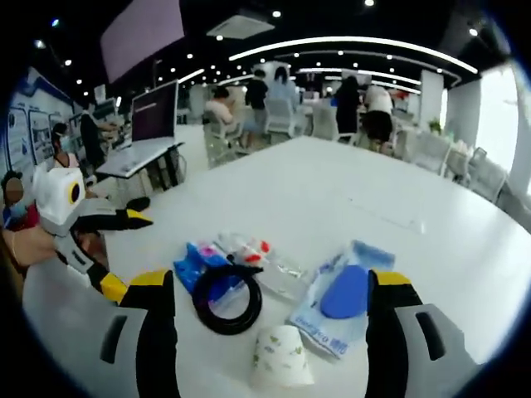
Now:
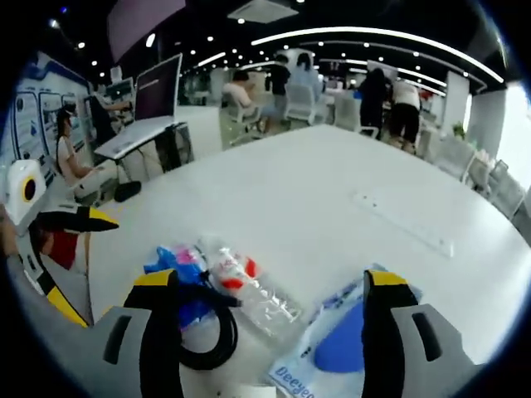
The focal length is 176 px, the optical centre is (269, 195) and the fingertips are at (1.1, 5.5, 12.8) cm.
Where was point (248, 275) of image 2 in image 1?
[263, 252]
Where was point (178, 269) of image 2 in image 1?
[204, 259]
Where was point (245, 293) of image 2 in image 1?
[263, 264]
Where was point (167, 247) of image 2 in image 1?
[193, 243]
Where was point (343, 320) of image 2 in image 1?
[337, 280]
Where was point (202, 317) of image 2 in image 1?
[234, 287]
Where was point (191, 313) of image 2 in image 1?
[222, 287]
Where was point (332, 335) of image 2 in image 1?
[330, 291]
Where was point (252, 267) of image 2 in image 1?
[265, 246]
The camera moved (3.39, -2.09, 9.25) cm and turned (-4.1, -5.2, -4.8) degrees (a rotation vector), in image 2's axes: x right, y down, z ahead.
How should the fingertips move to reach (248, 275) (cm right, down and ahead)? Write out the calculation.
Match in image 1: (263, 252)
Lens distortion: too large to triangulate
Depth ≈ 17.6 cm
Right of the camera ≈ -2.2 cm
Down from the camera ≈ 8.7 cm
Offset = (right, down, depth) - fingertips = (-2.2, 8.7, 17.6) - (1.1, 5.5, 12.8) = (-3.3, 3.2, 4.8) cm
If I closed now, would that point be between the fingertips? no
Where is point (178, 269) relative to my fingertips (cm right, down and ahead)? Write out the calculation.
Match in image 1: (204, 259)
Lens distortion: too large to triangulate
Depth ≈ 20.6 cm
Right of the camera ≈ -12.5 cm
Down from the camera ≈ 10.3 cm
Offset = (right, down, depth) - fingertips = (-12.5, 10.3, 20.6) - (1.1, 5.5, 12.8) = (-13.6, 4.8, 7.8) cm
If I closed now, would that point be between the fingertips? no
